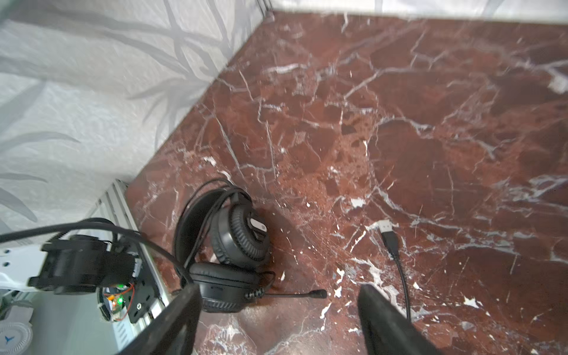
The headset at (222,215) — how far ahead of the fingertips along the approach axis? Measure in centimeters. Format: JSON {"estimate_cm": 17.4}
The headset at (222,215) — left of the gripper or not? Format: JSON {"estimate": true}
